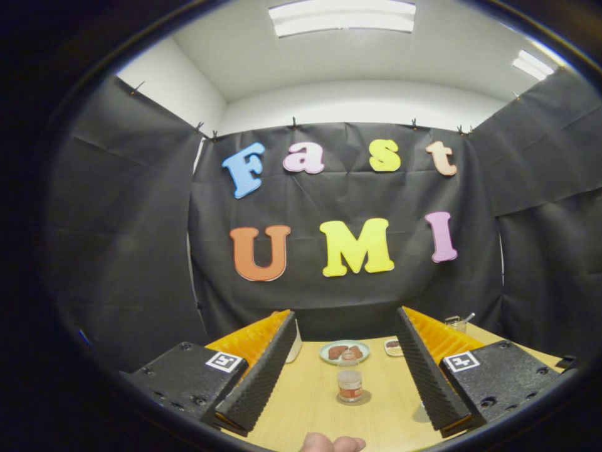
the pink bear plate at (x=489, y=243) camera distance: Not in the image.
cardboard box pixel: No cardboard box visible.
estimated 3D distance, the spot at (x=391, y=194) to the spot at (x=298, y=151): 24.4 in.
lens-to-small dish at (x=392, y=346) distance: 25.4 in.
